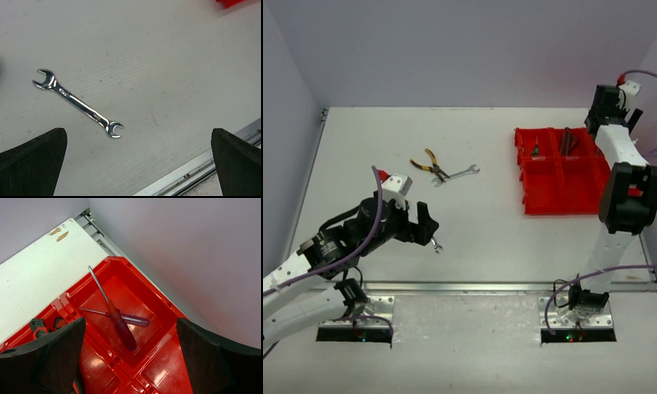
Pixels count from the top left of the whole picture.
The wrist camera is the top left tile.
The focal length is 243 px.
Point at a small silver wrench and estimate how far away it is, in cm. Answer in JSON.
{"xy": [78, 104], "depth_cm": 34.6}
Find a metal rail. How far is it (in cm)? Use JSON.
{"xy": [195, 168], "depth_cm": 38.9}
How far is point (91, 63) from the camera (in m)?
0.363
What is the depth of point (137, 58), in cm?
38.8
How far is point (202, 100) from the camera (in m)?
0.412
